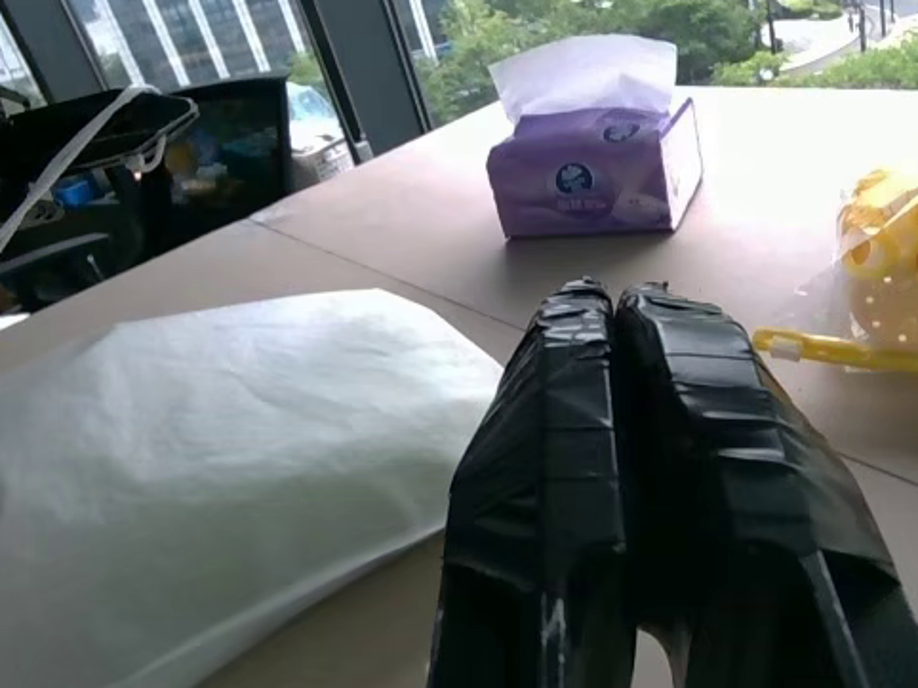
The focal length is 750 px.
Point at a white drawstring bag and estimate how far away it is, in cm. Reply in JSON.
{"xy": [147, 496], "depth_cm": 25.5}
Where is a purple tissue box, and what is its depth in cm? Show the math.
Position in the image: (579, 172)
Edges: (491, 182), (701, 162)
Apparent span = sqrt((701 - 491)**2 + (182 - 162)**2) = 211 px
Physical span ~ 13.7 cm
Depth = focal length * physical span / apparent span = 750 * 13.7 / 211 = 48.7 cm
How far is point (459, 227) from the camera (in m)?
0.549
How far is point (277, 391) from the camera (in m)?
0.296
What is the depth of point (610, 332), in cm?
8.3
